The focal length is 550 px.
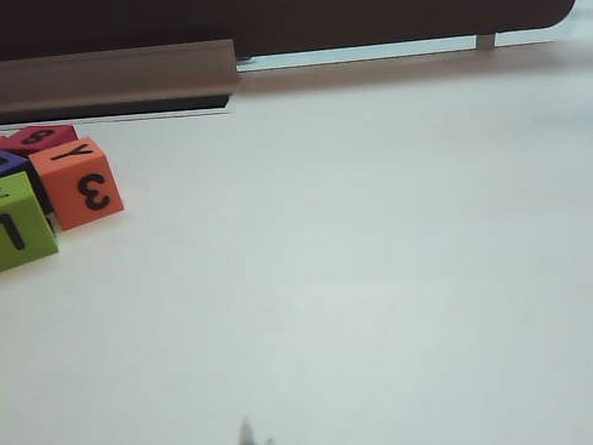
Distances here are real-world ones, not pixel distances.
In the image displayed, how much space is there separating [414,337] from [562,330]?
7.7 centimetres

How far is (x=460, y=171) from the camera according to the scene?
17.65 inches

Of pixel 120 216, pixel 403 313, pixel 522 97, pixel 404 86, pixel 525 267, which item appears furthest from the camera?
pixel 404 86

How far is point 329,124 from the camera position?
0.569 m

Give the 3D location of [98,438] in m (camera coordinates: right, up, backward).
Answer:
(-0.094, -0.103, -0.263)

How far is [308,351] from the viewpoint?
29.6 cm

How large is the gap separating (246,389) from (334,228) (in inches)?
6.09

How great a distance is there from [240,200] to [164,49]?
0.353 metres

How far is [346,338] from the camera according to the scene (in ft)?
0.983

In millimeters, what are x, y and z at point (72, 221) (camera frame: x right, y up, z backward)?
(-178, 1, -444)

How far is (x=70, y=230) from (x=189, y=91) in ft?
1.092

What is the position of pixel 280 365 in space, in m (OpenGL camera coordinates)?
(-0.008, -0.076, -0.289)

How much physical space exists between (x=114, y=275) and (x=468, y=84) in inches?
17.29

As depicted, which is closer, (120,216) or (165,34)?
(120,216)

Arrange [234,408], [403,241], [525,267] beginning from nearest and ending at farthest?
[234,408], [525,267], [403,241]

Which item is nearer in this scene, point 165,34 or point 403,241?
point 403,241

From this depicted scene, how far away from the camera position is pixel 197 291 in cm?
35.4

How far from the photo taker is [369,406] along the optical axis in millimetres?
259

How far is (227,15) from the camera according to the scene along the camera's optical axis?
723 mm

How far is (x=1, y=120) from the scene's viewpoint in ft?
2.346

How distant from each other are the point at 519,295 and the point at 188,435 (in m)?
0.196

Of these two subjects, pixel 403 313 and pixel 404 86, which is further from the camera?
pixel 404 86

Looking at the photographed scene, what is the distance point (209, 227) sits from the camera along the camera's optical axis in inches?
16.62
